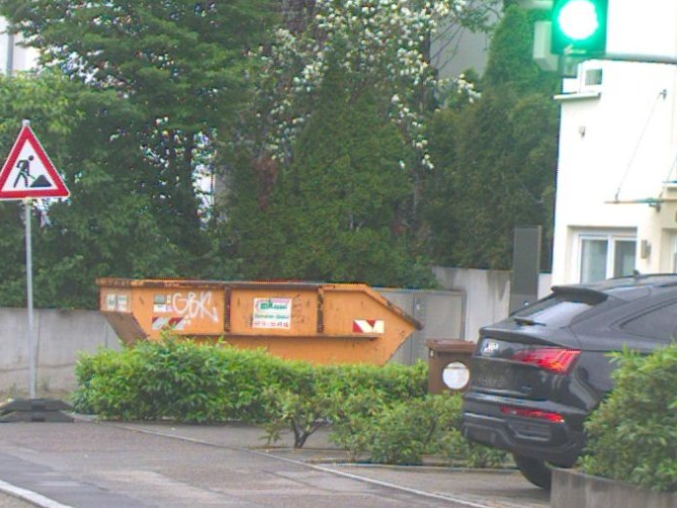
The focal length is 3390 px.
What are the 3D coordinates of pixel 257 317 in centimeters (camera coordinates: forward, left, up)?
(3875, 93, -73)

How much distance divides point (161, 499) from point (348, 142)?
2072 centimetres

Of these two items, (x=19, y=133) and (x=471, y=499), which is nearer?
(x=471, y=499)

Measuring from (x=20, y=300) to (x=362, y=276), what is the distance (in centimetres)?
478

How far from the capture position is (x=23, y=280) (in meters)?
41.3

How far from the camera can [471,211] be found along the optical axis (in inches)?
1744

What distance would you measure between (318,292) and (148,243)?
146 inches

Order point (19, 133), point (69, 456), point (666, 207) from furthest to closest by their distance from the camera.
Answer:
1. point (19, 133)
2. point (666, 207)
3. point (69, 456)

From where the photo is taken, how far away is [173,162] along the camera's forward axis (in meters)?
43.1

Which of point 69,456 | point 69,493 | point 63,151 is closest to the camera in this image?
point 69,493

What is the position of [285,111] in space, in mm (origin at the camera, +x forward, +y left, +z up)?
(44235, 691, 1853)

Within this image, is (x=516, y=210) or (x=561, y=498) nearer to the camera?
(x=561, y=498)

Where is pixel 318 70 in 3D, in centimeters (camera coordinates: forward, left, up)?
(4468, 25, 240)

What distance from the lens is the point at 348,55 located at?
43053mm

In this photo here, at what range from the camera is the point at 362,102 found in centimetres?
4335

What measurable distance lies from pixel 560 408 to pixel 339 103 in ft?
69.4

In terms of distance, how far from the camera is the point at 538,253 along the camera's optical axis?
42389 mm

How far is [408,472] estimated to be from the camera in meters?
26.1

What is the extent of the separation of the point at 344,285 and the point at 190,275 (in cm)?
384

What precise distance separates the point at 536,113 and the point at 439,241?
503 centimetres

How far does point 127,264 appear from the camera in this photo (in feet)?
137

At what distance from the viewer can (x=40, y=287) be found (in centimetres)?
4124
